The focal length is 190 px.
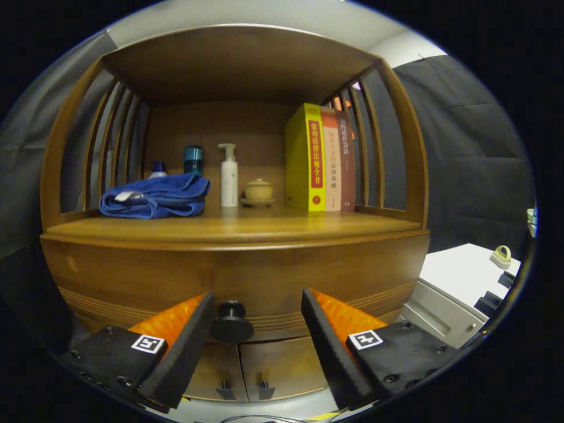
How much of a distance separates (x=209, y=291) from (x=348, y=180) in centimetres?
39.0

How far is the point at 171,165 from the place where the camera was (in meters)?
0.480

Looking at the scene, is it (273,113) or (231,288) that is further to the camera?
(273,113)

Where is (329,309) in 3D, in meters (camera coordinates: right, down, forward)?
(0.034, 0.075, 0.112)

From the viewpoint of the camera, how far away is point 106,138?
0.783 ft

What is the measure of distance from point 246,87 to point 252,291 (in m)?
0.566

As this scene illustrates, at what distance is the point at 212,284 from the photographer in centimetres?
16.1

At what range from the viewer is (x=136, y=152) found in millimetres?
396

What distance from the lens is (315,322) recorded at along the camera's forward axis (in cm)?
10.1

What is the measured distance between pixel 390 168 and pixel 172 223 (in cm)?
104.3

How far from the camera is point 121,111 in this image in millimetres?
278

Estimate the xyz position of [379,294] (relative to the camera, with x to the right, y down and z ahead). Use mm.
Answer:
(140, 127, 219)

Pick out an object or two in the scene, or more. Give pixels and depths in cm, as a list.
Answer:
- drawer [234, 282]: 16.6 cm
- folded blue towel [155, 197]: 25.2 cm

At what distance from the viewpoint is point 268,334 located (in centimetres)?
17.3

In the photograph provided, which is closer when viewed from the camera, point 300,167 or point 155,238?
point 155,238

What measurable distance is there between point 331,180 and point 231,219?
0.255m

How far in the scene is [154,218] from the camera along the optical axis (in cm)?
24.4

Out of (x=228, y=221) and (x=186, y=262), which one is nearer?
(x=186, y=262)
